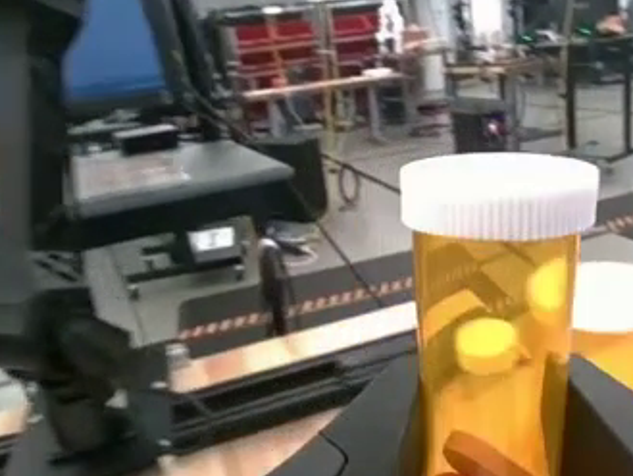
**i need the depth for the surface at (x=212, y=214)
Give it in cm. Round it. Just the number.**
95

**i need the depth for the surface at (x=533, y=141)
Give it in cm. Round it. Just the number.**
476

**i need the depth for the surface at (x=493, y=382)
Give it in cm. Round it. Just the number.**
9

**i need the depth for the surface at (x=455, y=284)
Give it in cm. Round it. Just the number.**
8

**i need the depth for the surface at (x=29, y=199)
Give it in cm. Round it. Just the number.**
48

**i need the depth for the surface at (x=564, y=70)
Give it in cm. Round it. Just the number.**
446

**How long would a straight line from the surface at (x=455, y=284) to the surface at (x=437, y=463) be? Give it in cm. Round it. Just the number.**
3

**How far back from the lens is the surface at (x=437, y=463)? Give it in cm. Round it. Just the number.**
9

